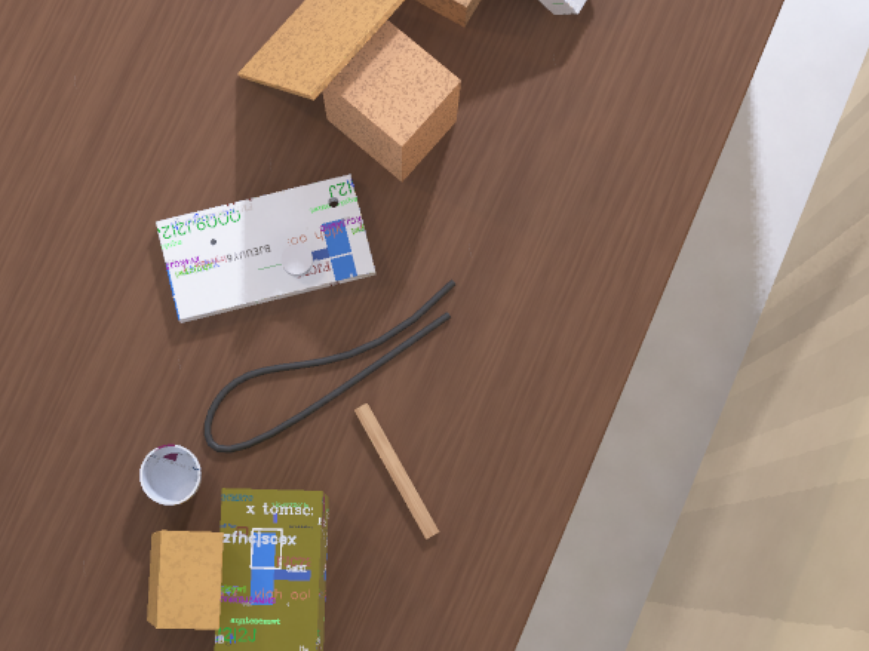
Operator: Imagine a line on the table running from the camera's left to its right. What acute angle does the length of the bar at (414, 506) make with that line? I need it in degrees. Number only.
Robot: 61
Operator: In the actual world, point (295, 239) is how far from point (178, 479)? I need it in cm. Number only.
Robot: 21
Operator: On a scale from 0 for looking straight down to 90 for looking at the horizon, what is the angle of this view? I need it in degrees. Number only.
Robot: 10
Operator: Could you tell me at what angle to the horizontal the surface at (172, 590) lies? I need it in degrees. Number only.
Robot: 13
